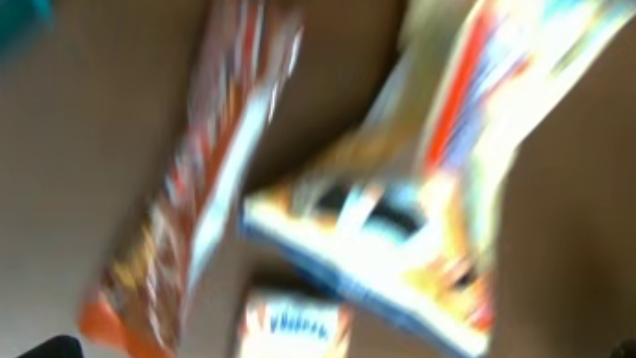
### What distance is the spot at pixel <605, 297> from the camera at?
35.9 centimeters from the camera.

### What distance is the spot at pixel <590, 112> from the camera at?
35.4 centimeters from the camera.

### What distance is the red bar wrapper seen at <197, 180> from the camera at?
27.2 centimeters from the camera.

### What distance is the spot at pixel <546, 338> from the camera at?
34.7 centimeters from the camera.

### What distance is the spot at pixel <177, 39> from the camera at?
28.1 centimeters from the camera.

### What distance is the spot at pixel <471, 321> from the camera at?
28.6 centimeters from the camera.

